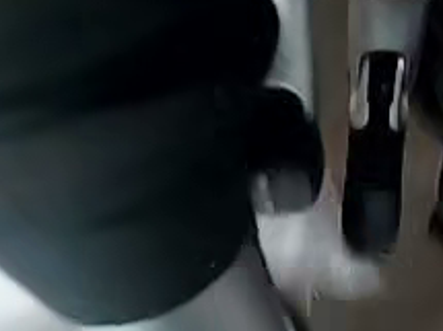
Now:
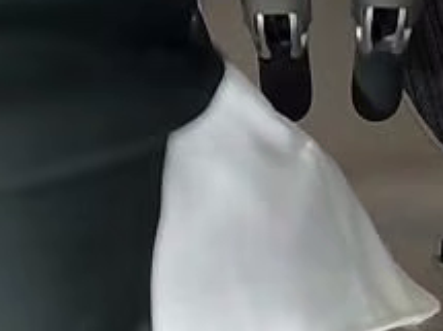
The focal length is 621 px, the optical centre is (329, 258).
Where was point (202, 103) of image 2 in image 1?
on the gripper
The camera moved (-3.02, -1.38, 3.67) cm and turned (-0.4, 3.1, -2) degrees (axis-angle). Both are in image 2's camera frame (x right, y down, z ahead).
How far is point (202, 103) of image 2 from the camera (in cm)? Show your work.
Same point in image 1: it moves with the camera, so can't triangulate
Depth by eye ≈ 6.0 cm
